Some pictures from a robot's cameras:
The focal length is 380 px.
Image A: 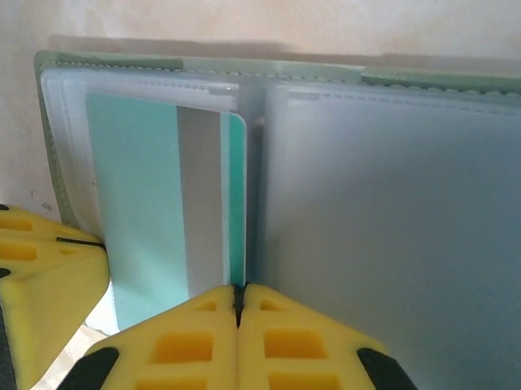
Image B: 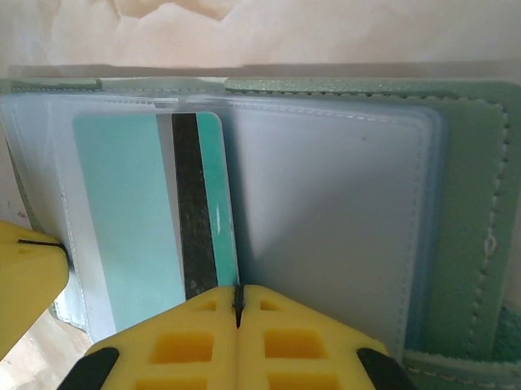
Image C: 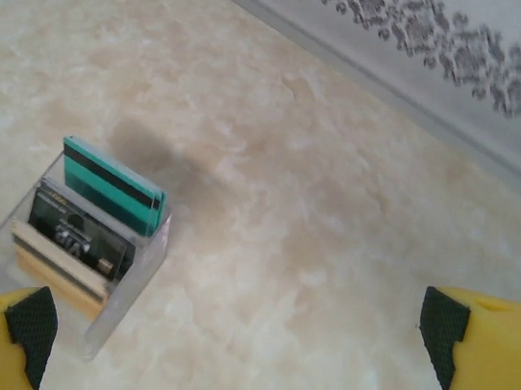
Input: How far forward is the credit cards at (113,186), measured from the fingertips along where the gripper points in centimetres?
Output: Looking down the gripper's axis, the fingertips are behind the credit cards at (113,186) by 17.9 cm.
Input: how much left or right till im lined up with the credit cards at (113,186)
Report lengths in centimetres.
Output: The sideways correction needed to align the end effector with the credit cards at (113,186) is 9.3 cm to the left.
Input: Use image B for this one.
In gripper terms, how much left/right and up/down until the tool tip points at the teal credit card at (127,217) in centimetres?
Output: Before approaching the teal credit card at (127,217), the arm must first move 3.4 cm to the left and 0.8 cm up.
